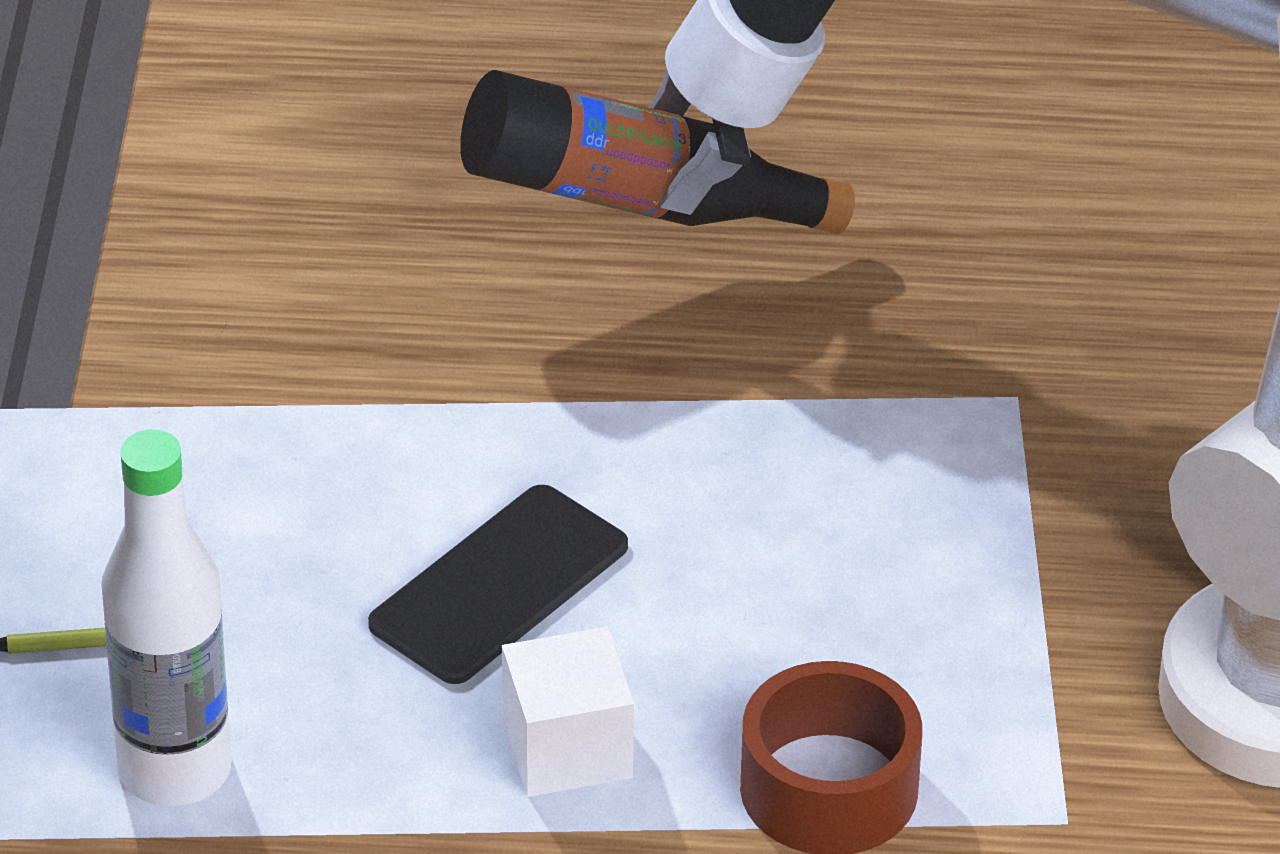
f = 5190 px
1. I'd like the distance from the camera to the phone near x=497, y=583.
2.82m
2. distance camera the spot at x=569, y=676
2.71m
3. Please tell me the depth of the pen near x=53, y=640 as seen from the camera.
2.79m
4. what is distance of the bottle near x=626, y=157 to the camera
2.91m
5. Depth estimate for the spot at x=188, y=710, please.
2.67m
